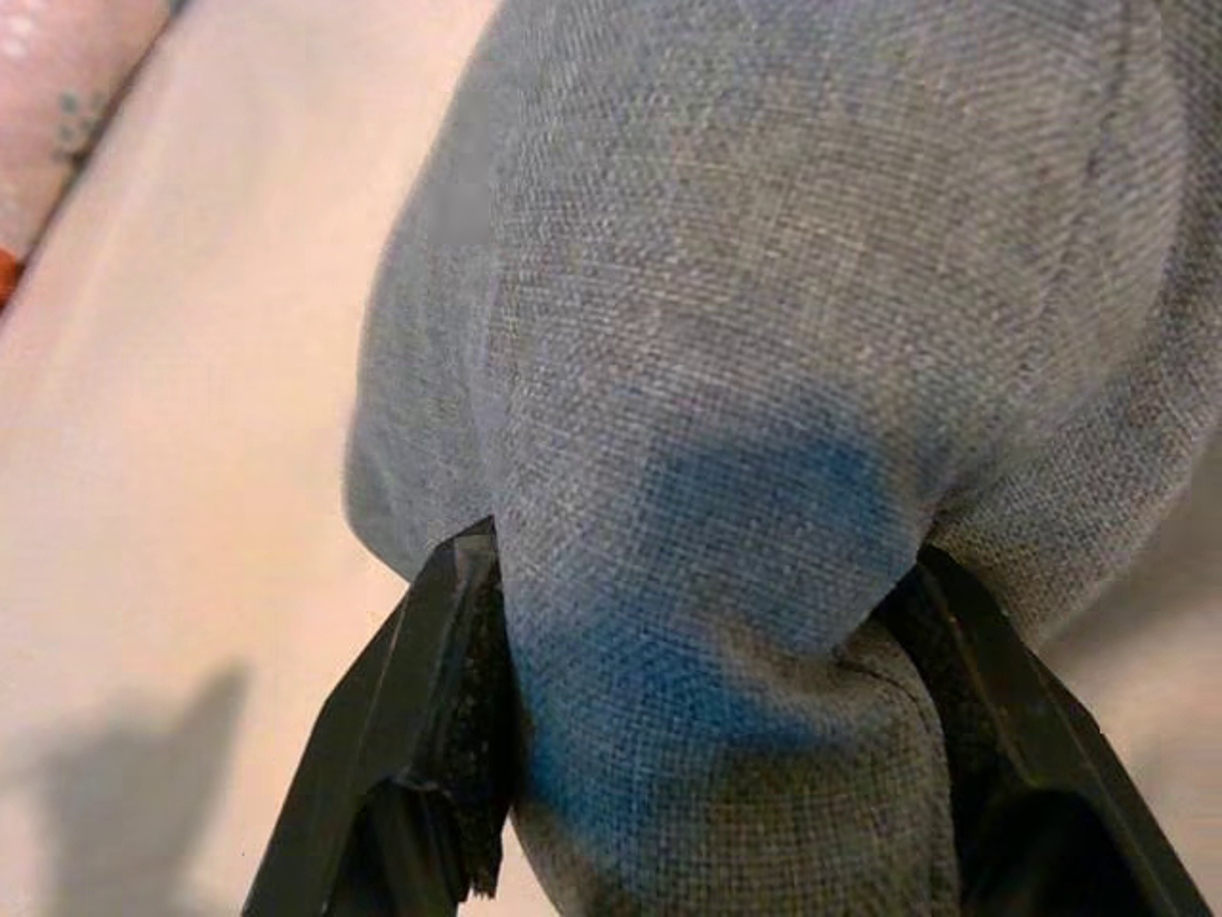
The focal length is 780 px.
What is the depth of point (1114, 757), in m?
0.066
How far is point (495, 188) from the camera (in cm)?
8.2
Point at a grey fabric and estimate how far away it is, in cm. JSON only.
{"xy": [762, 384], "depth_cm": 6.2}
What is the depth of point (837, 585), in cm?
6.9
